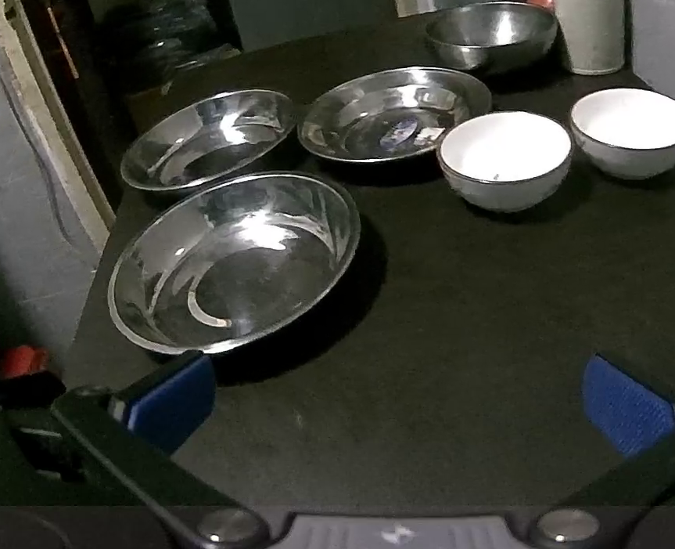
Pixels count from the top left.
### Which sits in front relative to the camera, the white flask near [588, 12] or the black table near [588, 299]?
the black table

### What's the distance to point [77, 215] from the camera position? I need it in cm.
113.5 centimeters

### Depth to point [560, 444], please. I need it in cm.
24.1 centimeters

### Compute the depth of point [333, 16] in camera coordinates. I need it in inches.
50.1 inches

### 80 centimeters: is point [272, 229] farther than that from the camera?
no

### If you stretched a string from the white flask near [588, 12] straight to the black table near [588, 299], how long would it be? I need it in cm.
29.5 centimeters

